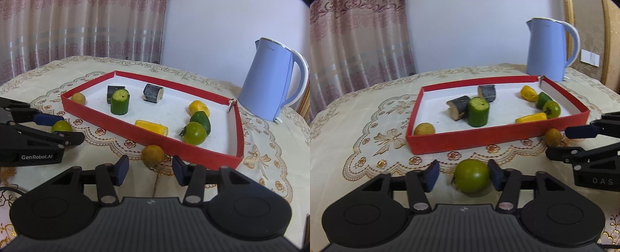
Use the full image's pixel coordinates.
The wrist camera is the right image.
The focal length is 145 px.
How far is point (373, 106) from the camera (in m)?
0.349
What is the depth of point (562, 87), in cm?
38.8
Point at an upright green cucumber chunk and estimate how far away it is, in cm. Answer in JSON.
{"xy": [478, 112], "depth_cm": 21.7}
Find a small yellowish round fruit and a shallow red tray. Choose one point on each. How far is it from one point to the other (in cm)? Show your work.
Small yellowish round fruit: pixel (424, 129), depth ≈ 19.7 cm
Shallow red tray: pixel (484, 137), depth ≈ 18.8 cm
Gap in the image plane ≈ 8.3 cm
Depth gap = 19.7 − 18.8 = 0.9 cm
Distance = √(gap in the image plane² + depth gap²) = √(8.3² + 0.9²) = 8.3 cm
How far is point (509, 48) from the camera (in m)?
1.010
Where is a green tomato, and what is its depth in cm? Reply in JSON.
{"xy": [552, 109], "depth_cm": 22.0}
